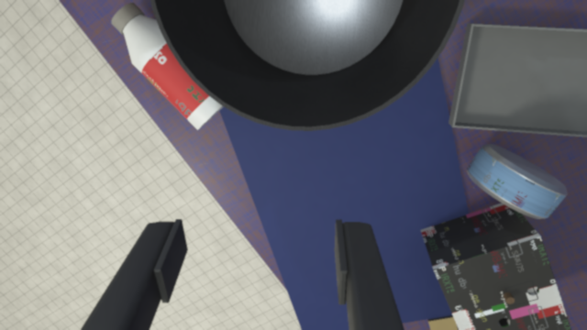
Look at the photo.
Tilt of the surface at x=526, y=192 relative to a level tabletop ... 11°
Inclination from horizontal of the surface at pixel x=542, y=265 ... 0°
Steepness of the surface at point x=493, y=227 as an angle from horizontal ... 90°
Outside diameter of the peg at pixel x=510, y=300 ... 0.008 m
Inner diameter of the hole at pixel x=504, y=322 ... 0.011 m
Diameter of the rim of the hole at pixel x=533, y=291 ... 0.011 m
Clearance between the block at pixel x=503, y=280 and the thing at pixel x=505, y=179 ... 0.012 m
